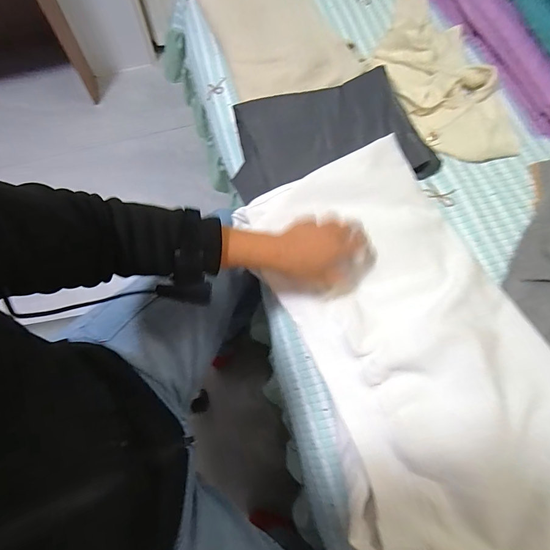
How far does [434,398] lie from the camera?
47.1 centimetres

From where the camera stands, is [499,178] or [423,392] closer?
[423,392]

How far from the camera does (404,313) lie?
0.519 m

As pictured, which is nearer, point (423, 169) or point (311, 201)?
point (311, 201)

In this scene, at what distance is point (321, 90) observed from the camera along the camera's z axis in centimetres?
70.8

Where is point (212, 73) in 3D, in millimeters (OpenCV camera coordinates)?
(-151, -469, 772)

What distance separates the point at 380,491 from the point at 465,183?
0.541 metres

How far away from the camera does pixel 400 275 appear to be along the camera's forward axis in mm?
550

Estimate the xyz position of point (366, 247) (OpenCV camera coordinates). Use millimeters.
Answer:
(133, -43, 526)

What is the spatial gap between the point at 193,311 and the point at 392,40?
0.711 metres

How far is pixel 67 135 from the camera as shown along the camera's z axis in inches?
52.18

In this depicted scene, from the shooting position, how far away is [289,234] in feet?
1.497

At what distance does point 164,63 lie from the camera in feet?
4.759

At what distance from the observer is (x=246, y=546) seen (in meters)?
0.459

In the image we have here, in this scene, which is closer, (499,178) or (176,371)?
(176,371)

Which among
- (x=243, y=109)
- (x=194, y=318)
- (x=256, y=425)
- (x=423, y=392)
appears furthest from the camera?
(x=256, y=425)

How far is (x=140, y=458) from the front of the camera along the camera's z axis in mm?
350

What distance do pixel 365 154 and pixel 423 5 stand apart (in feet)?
1.867

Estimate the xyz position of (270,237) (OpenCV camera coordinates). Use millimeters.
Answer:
(-9, -49, 440)

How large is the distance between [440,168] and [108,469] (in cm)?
70.2

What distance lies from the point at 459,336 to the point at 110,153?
1.378m

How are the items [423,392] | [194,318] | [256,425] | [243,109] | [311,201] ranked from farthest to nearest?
[256,425] > [243,109] > [311,201] > [194,318] > [423,392]

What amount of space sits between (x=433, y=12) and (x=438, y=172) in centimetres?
50.0
